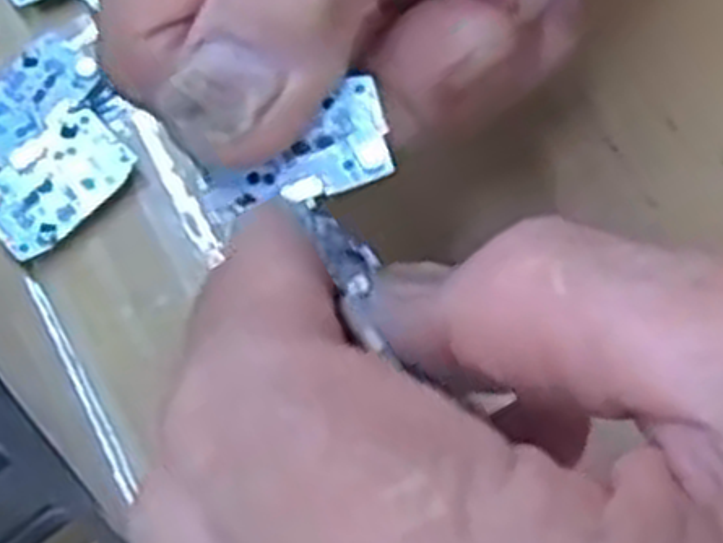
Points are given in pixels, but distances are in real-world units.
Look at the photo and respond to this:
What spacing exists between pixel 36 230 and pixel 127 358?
32mm

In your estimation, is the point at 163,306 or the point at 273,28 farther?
the point at 163,306

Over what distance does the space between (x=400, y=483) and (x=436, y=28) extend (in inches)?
4.03

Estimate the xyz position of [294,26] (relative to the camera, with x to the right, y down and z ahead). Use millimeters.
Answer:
(-9, -35, 184)

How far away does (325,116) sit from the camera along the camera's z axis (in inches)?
7.60

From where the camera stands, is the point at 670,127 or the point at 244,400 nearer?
the point at 244,400

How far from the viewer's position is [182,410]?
0.435 feet

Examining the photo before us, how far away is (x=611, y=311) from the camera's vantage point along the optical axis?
14.4cm

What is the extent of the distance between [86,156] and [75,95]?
1.7 centimetres

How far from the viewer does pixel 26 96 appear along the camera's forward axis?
26.6 centimetres

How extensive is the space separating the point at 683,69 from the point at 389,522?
170mm

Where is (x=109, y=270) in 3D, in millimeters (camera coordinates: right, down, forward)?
(-49, 0, 256)

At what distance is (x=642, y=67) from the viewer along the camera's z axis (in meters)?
0.259

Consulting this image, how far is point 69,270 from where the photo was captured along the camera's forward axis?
257 millimetres

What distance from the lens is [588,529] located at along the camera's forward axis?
0.365 ft

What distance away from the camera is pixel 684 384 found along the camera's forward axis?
136 millimetres

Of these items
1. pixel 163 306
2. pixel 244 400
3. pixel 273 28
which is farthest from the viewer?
pixel 163 306

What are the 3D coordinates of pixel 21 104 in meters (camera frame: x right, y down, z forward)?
(-0.069, -0.034, 0.266)

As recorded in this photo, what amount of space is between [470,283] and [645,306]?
25 mm

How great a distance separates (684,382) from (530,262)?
26mm

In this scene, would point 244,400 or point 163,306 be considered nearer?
point 244,400

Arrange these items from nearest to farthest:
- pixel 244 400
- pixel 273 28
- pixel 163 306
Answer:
pixel 244 400 → pixel 273 28 → pixel 163 306

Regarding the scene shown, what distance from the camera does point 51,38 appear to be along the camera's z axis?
0.272 metres
